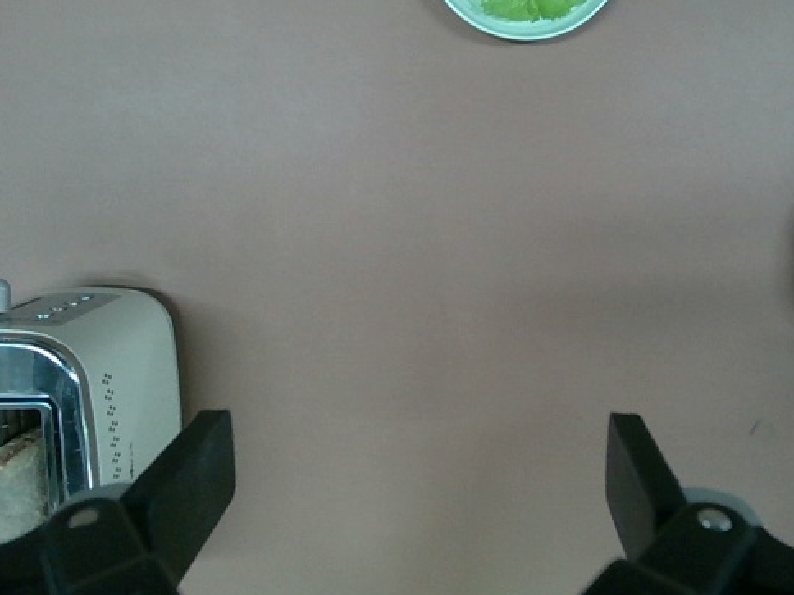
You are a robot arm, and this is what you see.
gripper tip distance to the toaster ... 41.9 cm
